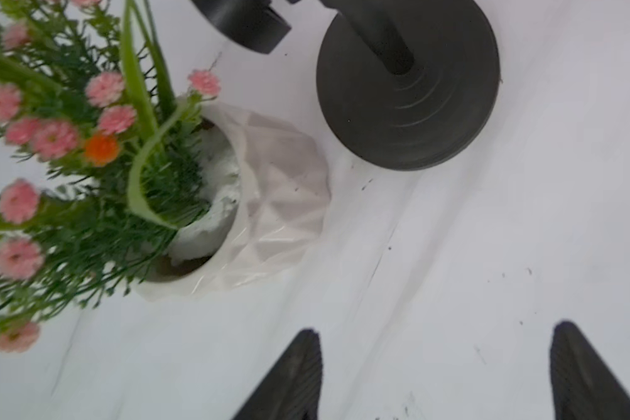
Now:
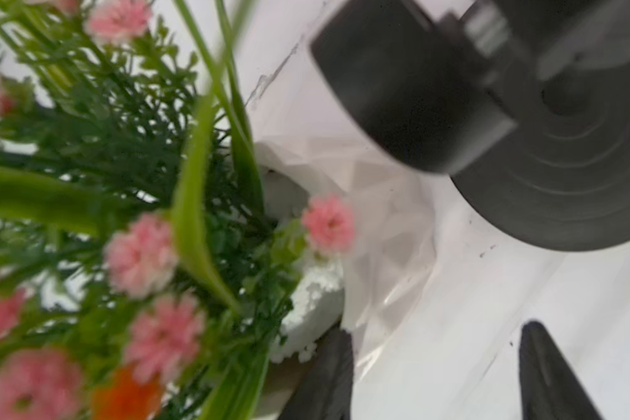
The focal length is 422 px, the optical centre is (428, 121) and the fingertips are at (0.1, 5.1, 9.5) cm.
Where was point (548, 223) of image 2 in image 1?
[401, 149]
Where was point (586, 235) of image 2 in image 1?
[427, 153]
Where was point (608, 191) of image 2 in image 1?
[436, 119]
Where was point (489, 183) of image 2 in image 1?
[360, 130]
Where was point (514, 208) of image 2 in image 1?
[379, 144]
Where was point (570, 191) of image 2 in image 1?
[411, 123]
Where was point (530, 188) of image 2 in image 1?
[387, 127]
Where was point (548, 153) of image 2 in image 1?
[395, 101]
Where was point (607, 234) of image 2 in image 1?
[441, 150]
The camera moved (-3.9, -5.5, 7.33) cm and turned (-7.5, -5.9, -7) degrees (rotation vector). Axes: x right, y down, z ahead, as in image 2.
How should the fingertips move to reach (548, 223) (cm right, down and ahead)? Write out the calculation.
In image 1: (401, 149)
Lens distortion: small
Without the rotation = (401, 149) rotated by (7.5, 5.9, 7) degrees = (445, 93)
Disparity in y = 93 - 223 = -130 px
Pixels from centre = 93 - 121 = -28 px
Depth = (focal length * move down - pixels from centre * move ahead) / disparity = (422 * (-5.5) - (-28) * 7.33) / (-130) = (-2321 - (-205.24)) / (-130) = -2115.76 / (-130) = 16.3 cm
Right of the camera ~ 4.6 cm
Down from the camera ~ 3.7 cm
From the fingertips = (right, down, depth) - fingertips = (4.6, 3.7, 16.3) - (0.1, 5.1, 9.5) = (4.5, -1.4, 6.8) cm
Would the fingertips close on that exact spot? no
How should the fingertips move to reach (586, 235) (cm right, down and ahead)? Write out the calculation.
In image 1: (427, 153)
Lens distortion: small
Without the rotation = (427, 153) rotated by (7.5, 5.9, 7) degrees = (470, 100)
Disparity in y = 100 - 235 = -135 px
Pixels from centre = 100 - 121 = -21 px
Depth = (focal length * move down - pixels from centre * move ahead) / disparity = (422 * (-5.5) - (-21) * 7.33) / (-135) = (-2321 - (-153.93)) / (-135) = -2167.07 / (-135) = 16.1 cm
Right of the camera ~ 6.0 cm
Down from the camera ~ 4.0 cm
From the fingertips = (right, down, depth) - fingertips = (6.0, 4.0, 16.1) - (0.1, 5.1, 9.5) = (5.9, -1.1, 6.6) cm
Would the fingertips close on that exact spot? no
